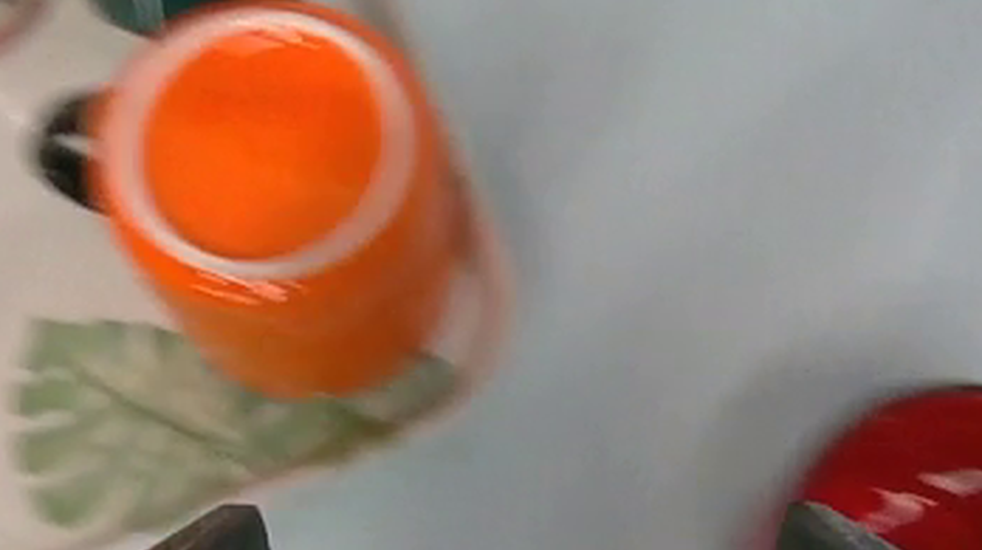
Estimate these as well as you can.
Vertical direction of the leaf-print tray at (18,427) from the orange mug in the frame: down
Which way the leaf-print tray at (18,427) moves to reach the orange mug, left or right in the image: right.
